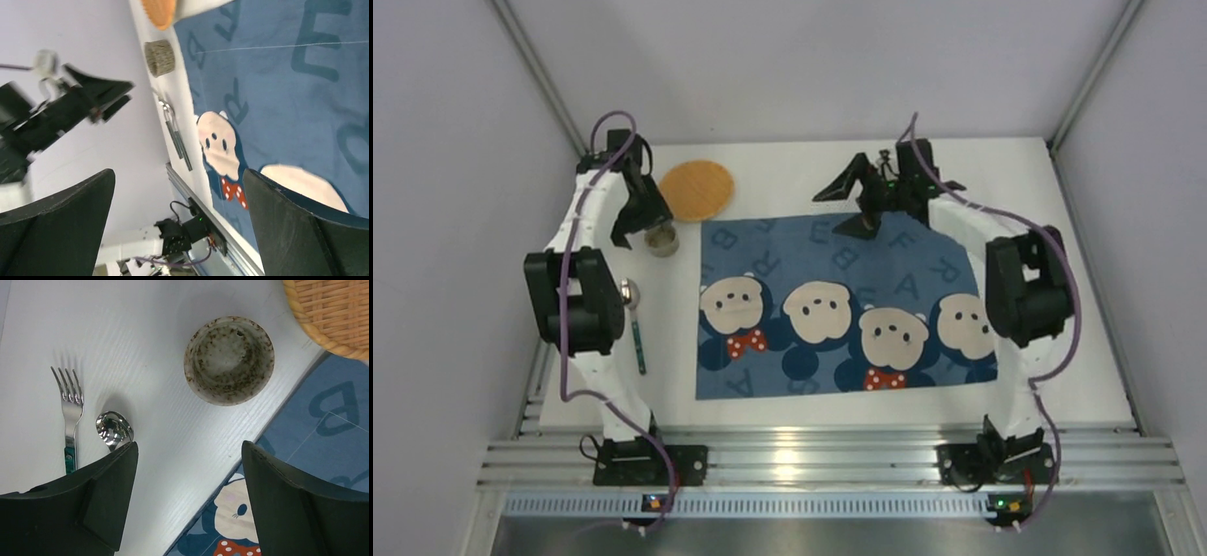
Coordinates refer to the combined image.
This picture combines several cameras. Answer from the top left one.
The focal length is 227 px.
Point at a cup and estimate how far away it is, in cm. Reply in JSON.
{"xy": [159, 56], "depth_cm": 43.3}
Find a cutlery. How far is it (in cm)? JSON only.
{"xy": [175, 135], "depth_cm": 61.8}
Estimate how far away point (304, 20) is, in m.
0.182
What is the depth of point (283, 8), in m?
0.194
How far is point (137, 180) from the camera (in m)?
0.861
